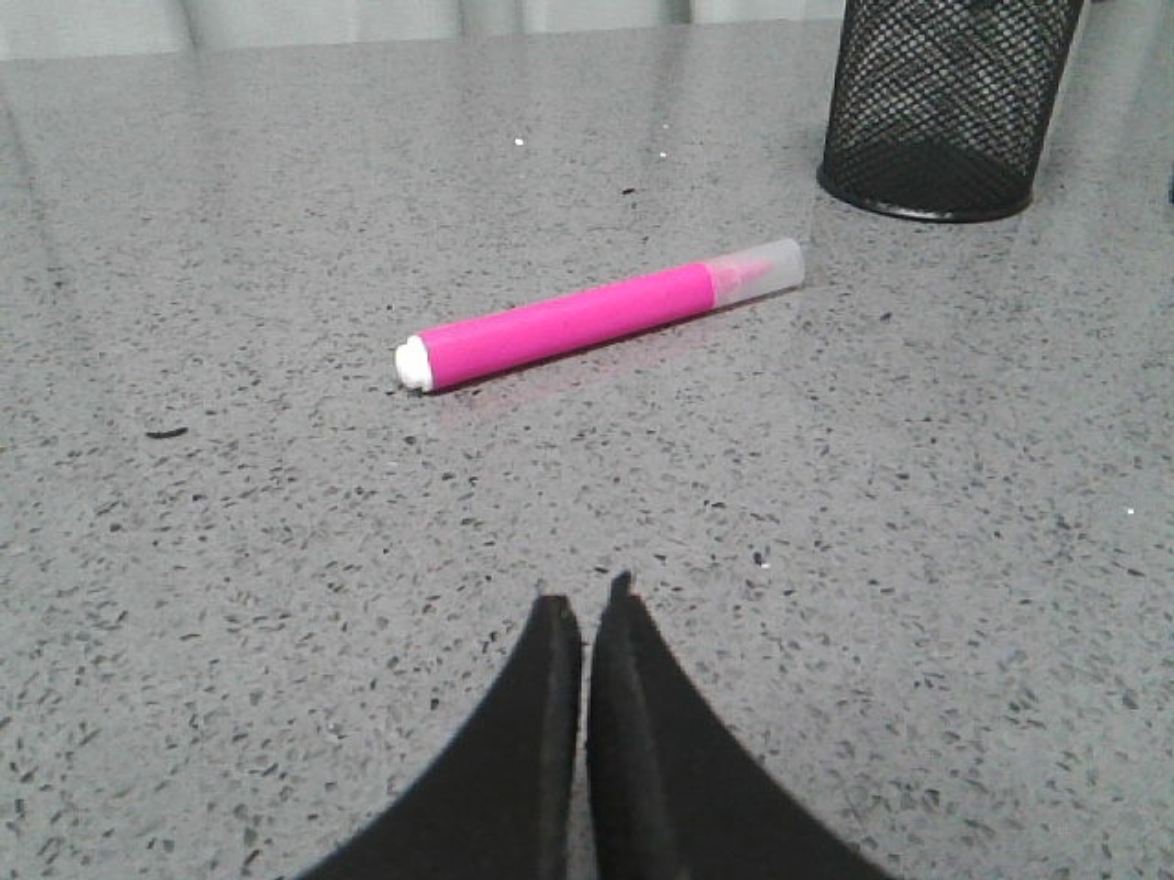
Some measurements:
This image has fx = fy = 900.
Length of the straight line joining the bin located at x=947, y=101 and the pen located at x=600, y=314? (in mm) It's about 159 mm.
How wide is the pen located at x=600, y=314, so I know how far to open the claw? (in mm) Around 16 mm across.
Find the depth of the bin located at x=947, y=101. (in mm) Approximately 318 mm.
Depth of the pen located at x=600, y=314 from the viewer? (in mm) The depth is 255 mm.
